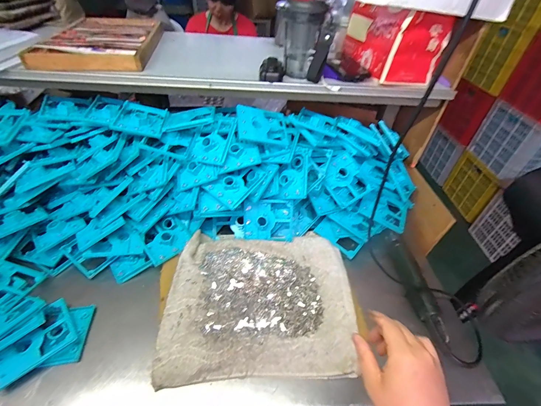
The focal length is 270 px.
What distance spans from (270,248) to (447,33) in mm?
570

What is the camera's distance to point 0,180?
0.605m

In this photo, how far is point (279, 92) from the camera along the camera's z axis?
0.578 m

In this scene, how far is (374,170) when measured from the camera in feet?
2.310

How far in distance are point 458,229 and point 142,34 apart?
2079mm

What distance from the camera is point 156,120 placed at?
62.9cm

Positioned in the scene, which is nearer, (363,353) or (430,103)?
(363,353)

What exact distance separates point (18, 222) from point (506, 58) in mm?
2322

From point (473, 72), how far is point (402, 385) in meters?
2.251

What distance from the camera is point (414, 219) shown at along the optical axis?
2.412 ft

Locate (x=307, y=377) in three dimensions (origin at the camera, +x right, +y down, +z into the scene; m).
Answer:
(0.062, 0.295, 0.462)

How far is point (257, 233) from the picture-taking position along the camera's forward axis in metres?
0.650

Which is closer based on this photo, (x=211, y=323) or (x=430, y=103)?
(x=211, y=323)

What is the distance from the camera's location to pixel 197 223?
643mm

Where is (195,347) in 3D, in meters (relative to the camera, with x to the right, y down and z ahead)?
(-0.127, 0.245, 0.463)

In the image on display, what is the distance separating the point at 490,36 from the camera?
1.684m

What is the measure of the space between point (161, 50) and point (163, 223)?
17.83 inches

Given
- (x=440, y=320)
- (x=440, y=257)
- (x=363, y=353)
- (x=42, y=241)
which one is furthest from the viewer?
(x=440, y=257)

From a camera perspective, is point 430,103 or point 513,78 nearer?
point 430,103

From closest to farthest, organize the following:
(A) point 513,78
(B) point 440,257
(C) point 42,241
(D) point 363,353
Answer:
(D) point 363,353
(C) point 42,241
(A) point 513,78
(B) point 440,257

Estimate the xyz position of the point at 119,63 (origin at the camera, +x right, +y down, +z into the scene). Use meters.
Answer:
(-0.336, -0.309, 0.606)

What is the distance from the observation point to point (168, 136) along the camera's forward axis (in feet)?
2.017

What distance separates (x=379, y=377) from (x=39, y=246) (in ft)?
2.245
